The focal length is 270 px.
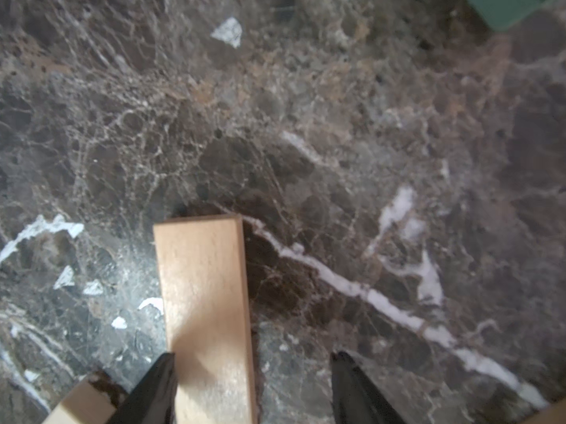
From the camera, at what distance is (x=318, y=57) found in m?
0.096

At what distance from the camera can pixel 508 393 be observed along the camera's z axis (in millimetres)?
114

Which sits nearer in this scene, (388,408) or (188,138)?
(388,408)

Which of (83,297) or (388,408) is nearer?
(388,408)

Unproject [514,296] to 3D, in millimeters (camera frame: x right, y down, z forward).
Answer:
(85, 29, 109)

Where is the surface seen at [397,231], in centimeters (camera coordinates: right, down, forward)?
(4.2, 0.7, 10.4)

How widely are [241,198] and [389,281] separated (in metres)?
0.064

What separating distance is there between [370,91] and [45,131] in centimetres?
12.3

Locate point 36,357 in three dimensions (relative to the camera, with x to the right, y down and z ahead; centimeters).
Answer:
(-11.0, 6.1, 10.5)

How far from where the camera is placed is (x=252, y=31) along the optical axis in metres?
0.094

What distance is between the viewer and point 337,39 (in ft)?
0.313

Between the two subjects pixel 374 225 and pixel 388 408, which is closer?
pixel 388 408

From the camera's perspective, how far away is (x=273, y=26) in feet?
0.308

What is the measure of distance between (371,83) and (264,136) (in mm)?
40

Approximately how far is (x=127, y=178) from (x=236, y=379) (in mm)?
80

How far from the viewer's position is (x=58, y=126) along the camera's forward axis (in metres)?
0.094

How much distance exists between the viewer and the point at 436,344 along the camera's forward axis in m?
0.110

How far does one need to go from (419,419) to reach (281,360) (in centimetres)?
6.1

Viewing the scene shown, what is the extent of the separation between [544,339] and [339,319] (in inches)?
3.00

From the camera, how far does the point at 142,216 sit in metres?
0.099

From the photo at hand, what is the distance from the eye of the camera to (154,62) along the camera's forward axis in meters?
0.093
